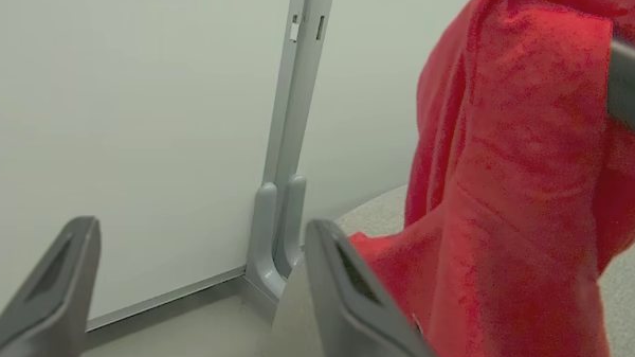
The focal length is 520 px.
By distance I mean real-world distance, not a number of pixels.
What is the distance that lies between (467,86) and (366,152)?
85.8cm

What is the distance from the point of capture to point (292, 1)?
744 millimetres

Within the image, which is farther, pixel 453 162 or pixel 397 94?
pixel 397 94

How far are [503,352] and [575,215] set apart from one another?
1.94 inches

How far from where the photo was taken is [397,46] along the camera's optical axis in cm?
95.0

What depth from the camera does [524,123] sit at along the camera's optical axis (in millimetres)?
158

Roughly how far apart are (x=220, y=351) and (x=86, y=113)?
445mm

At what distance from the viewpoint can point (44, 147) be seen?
541mm

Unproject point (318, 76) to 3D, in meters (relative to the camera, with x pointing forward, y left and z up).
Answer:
(0.842, 0.001, 0.160)

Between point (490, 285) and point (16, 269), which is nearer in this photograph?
point (490, 285)

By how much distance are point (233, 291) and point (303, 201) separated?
0.699 ft

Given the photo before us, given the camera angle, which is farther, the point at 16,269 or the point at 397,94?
the point at 397,94

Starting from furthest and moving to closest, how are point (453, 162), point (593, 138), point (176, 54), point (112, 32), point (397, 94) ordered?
point (397, 94) → point (176, 54) → point (112, 32) → point (453, 162) → point (593, 138)

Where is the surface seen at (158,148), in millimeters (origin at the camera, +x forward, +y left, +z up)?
(664, 209, 41)

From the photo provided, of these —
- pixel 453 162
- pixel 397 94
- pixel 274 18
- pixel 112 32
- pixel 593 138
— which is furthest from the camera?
pixel 397 94

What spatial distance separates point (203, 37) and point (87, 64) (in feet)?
0.531

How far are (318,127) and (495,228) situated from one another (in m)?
0.731

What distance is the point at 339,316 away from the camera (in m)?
0.086

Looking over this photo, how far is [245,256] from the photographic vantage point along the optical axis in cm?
89.2

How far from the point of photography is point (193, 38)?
0.639 metres

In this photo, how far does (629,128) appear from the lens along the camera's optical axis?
0.502 ft

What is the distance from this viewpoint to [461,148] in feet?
0.582

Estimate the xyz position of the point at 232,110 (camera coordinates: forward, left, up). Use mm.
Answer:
(736, 120, 98)
